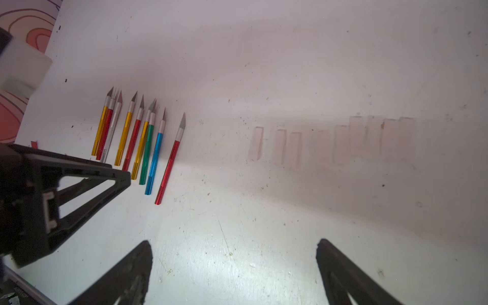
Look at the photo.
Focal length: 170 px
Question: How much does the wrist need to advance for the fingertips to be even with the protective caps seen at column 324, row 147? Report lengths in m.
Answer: 0.119 metres.

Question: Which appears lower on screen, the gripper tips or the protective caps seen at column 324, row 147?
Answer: The gripper tips are lower in the picture.

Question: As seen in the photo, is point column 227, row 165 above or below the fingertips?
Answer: In the photo, point column 227, row 165 is above the fingertips.

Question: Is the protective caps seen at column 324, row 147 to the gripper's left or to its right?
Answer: For the protective caps seen at column 324, row 147, it's right.

